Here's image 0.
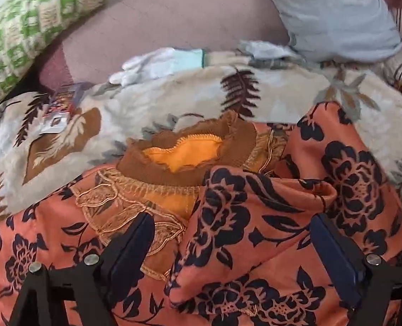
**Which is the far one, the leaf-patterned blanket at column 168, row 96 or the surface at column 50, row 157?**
leaf-patterned blanket at column 168, row 96

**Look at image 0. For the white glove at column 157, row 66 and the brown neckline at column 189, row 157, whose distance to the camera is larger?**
white glove

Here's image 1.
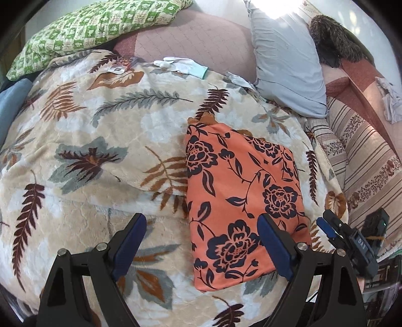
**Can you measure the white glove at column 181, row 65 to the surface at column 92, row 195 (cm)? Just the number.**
45.2

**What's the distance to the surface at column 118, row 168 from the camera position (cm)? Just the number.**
21.8

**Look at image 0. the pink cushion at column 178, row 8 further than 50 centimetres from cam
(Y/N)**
N.

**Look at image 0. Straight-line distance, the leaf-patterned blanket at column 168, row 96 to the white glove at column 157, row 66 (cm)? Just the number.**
8.9

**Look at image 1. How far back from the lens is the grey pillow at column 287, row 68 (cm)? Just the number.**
35.9

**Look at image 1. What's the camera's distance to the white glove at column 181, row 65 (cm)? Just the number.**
41.2

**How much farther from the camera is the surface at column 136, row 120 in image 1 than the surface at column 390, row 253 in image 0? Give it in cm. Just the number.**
16.4

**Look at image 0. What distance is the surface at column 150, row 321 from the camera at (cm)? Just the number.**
15.1

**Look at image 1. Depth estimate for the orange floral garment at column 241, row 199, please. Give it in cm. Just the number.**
22.3

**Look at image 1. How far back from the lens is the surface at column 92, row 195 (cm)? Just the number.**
19.2

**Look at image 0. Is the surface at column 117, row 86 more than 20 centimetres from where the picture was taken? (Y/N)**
Y.

